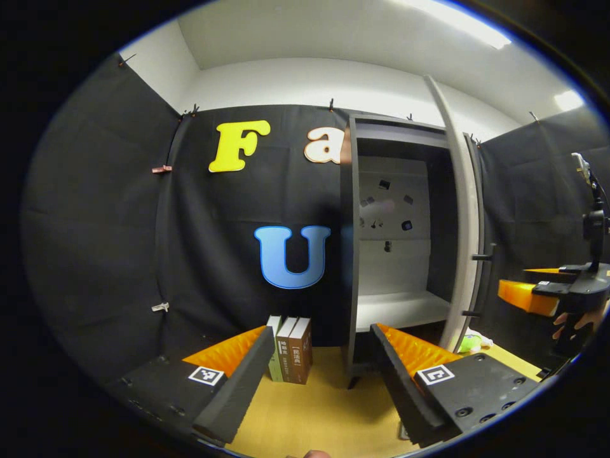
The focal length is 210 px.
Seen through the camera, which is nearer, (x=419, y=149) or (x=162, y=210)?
(x=419, y=149)

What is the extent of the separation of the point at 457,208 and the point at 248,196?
2.733 feet

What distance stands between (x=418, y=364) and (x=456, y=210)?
26.50 inches

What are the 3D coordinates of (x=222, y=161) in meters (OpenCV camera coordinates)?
(-0.394, -0.356, 0.854)

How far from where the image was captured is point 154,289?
644 millimetres

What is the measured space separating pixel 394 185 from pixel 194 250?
0.924m

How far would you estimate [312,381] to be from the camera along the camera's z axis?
0.551 meters

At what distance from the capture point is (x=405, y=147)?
56.3cm

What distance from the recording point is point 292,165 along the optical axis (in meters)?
0.893

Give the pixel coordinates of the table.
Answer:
(322, 407)

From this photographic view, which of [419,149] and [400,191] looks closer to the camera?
[419,149]

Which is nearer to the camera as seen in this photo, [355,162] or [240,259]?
[355,162]

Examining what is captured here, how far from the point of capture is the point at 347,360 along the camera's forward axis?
476 millimetres

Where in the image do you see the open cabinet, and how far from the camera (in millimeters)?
(399, 254), 747 millimeters

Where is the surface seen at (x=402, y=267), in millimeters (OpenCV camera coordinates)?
(394, 178, 744)

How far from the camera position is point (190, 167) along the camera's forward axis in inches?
32.78

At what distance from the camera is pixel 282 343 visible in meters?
0.529

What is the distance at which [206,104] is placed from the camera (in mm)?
894

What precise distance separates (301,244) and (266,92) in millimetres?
1023
